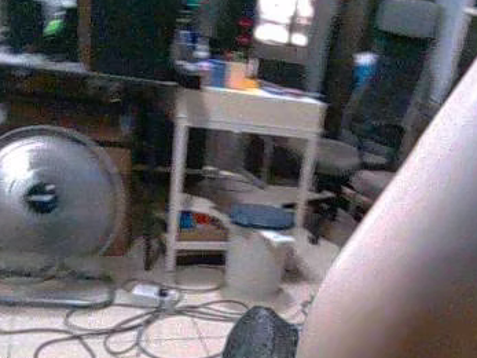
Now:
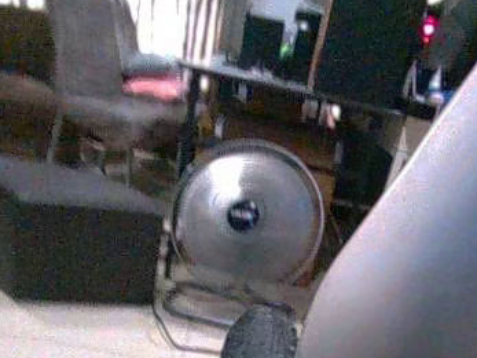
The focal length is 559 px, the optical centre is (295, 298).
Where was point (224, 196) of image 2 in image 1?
[19, 182]
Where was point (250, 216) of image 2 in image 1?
[49, 198]
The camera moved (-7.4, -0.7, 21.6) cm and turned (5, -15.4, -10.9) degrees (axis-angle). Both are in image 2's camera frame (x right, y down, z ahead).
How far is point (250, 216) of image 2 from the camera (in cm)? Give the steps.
Same point in image 1: (49, 198)
Lens distortion: small
Without the rotation = (49, 198) rotated by (-5, 15.4, 10.9) degrees = (231, 226)
Disparity in x = 231 - 250 = -19 px
Pixels from centre = 231 - 295 = -64 px
Depth = (focal length × move right - pixels from centre × move ahead) / disparity = (559 × (-7.4) - (-64) × 21.6) / (-19) = (-4136.6 - (-1382.4)) / (-19) = -2754.2 / (-19) = 145.0 cm
